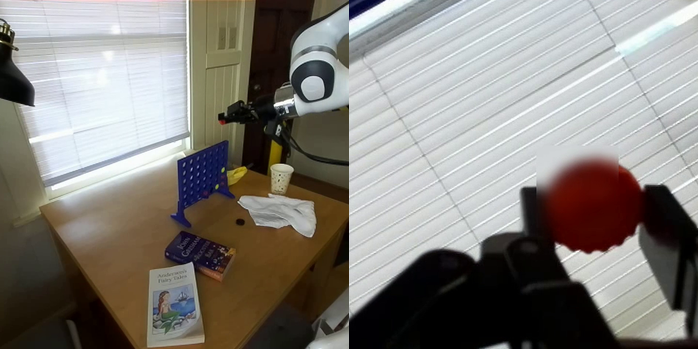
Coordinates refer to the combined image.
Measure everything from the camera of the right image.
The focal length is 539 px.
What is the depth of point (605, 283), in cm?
75.6
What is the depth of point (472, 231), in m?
0.75
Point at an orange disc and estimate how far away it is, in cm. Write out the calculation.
Location: (591, 205)
Edge pixels: (545, 205), (641, 205)
Span in pixels = 641 − 545 = 96 px
Actual span ≈ 2.8 cm
Depth = focal length × actual span / span in pixels = 539 × 2.8 / 96 = 15.7 cm
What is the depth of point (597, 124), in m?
0.78
